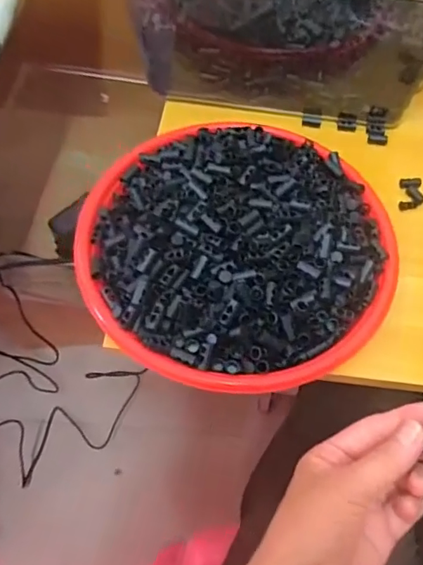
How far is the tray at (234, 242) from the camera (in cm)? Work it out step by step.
Edges: (72, 258), (398, 258)
True span ≈ 24.8 cm
Apparent span = 398 - 72 = 326 px
Focal length ≈ 510 px
Distance = focal length · true span / apparent span = 510 · 24.8 / 326 = 38.8 cm
